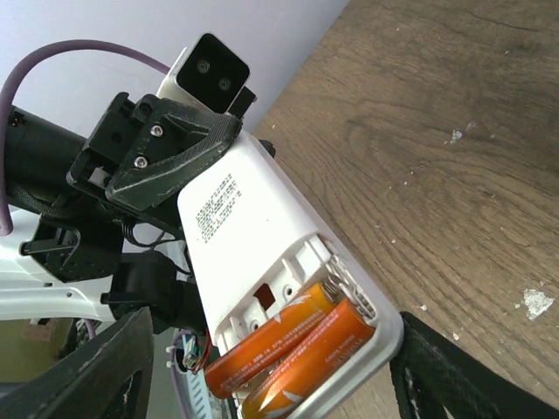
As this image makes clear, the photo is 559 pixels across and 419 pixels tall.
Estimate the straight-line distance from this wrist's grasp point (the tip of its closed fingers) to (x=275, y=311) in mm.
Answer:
7

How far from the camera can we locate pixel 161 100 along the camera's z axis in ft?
0.663

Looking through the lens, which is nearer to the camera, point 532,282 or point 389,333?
point 389,333

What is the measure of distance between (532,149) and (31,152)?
1.218 feet

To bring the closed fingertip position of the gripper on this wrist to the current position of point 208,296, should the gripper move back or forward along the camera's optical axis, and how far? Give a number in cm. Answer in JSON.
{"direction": "forward", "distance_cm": 2.6}

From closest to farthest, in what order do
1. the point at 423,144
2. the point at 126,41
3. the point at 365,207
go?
the point at 423,144
the point at 365,207
the point at 126,41

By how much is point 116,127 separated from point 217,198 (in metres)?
0.098

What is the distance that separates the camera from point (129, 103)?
0.208m

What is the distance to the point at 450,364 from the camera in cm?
6.3

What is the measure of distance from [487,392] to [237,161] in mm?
115

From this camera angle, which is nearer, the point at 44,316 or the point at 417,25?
the point at 44,316

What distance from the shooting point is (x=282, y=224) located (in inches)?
4.26

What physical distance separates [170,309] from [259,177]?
0.344 meters

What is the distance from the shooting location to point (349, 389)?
0.084m

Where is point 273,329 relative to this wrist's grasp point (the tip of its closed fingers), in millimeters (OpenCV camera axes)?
(-3, -2, -3)

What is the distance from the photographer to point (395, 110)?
39.1cm

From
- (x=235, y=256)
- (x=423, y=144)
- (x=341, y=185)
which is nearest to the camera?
(x=235, y=256)

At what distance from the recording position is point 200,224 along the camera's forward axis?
0.145 metres

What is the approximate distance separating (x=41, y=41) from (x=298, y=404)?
0.621 meters

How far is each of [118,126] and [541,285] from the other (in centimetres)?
29.4

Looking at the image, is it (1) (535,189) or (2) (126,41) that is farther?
(2) (126,41)

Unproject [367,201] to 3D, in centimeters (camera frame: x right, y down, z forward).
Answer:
(9.7, -0.9, 37.1)

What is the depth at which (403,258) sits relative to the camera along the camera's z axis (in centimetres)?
31.4

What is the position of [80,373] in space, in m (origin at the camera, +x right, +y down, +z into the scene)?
(-0.036, 0.030, 0.061)

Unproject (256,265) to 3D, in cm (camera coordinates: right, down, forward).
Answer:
(-0.7, 1.8, 10.9)

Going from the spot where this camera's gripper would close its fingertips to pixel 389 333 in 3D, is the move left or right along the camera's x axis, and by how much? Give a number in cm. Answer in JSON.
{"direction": "right", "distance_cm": 2.5}

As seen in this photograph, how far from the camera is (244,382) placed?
9.5 cm
